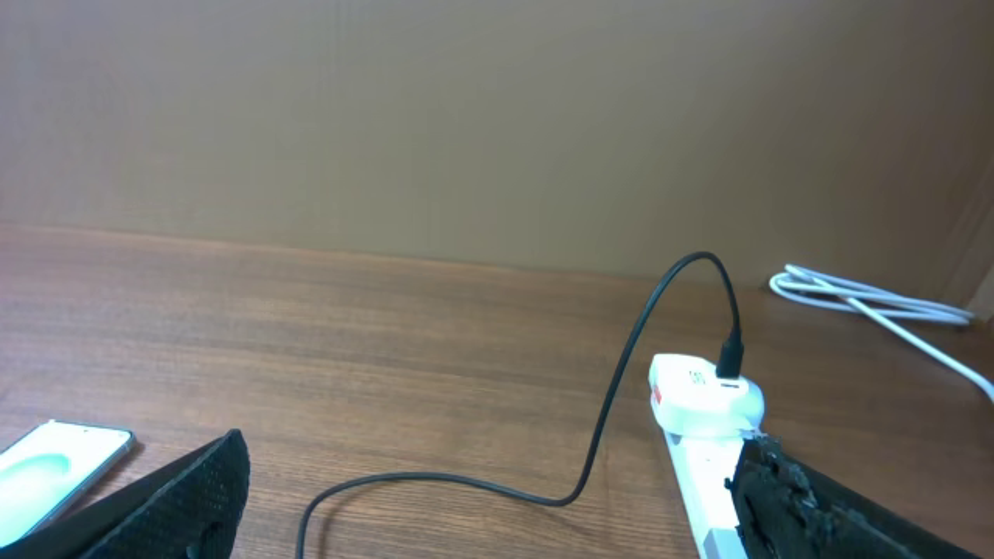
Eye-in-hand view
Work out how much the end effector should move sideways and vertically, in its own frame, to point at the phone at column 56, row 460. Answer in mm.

270mm to the left; 159mm down

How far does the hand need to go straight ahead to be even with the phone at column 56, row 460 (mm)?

160mm

